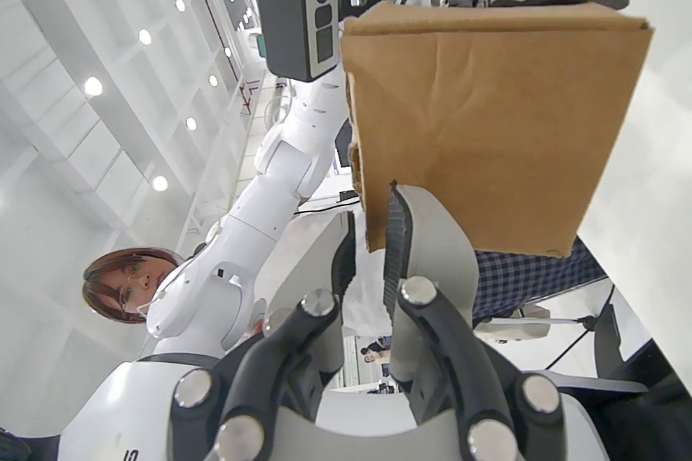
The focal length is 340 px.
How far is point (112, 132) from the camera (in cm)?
434.1
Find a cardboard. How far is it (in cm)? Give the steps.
Location: (500, 111)
Edges: (353, 128), (618, 130)
Apparent size = √((618 − 353)² + (130 − 128)²) = 265 px
Real size ≈ 8.9 cm
Depth = focal length × real size ÷ apparent size = 340 × 8.9 ÷ 265 = 11.4 cm
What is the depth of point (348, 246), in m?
0.11
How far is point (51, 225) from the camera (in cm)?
350.4
